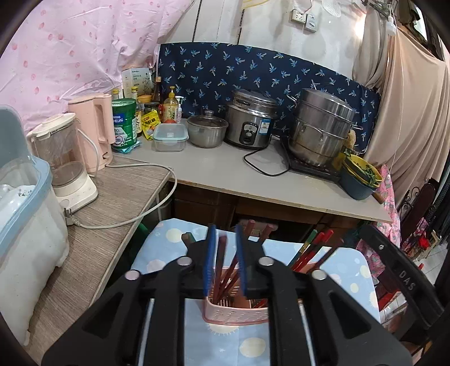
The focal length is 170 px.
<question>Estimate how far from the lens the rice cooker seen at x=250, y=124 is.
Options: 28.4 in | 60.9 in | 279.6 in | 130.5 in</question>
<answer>28.4 in</answer>
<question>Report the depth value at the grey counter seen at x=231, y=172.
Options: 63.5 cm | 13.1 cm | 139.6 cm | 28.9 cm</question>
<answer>63.5 cm</answer>
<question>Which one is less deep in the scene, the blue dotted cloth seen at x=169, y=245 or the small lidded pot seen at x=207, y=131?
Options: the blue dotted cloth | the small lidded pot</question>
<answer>the blue dotted cloth</answer>
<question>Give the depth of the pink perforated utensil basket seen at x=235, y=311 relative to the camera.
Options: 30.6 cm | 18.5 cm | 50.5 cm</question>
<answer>18.5 cm</answer>
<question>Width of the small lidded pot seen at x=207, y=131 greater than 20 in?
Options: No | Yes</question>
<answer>No</answer>
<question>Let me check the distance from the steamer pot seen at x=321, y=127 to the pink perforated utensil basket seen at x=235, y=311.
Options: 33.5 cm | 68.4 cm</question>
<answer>68.4 cm</answer>
